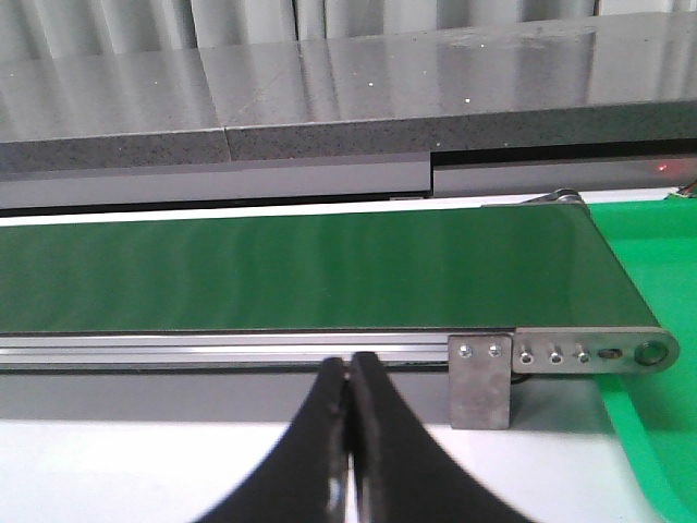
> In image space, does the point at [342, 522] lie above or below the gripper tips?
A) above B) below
B
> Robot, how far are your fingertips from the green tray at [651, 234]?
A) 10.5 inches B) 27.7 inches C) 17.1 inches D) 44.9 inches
C
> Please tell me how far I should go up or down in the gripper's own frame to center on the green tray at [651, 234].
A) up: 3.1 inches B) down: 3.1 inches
B
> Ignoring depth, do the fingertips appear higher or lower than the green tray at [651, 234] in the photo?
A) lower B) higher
A
